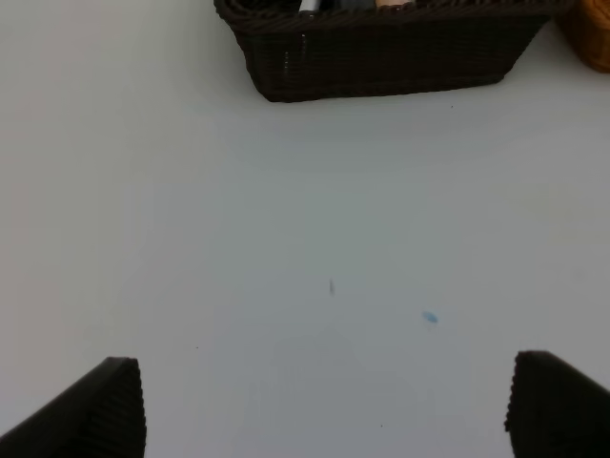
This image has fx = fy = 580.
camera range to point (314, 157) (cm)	49.5
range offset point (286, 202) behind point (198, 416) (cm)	10.2
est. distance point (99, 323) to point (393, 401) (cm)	20.4
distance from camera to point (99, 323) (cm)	39.7
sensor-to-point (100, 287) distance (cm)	41.4
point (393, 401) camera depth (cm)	37.2
